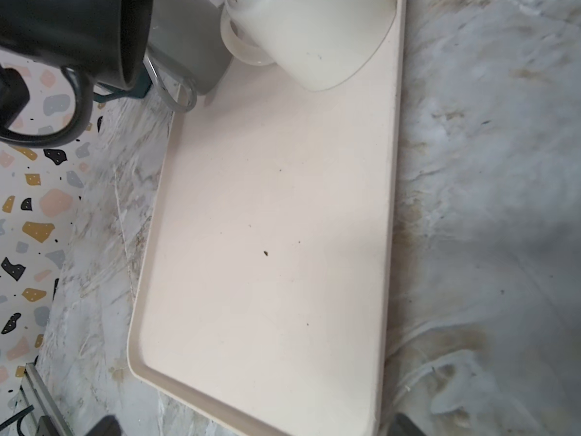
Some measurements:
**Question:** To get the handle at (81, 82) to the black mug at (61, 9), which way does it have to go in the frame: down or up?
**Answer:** Up.

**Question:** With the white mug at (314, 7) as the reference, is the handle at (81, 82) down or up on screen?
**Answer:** Down.

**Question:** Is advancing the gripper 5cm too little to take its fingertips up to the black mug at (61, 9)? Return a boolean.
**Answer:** True

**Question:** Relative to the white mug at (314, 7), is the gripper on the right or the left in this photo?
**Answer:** Left.

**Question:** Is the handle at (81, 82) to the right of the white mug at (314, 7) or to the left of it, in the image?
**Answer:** Left.

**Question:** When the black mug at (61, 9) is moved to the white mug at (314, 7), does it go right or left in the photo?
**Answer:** Right.

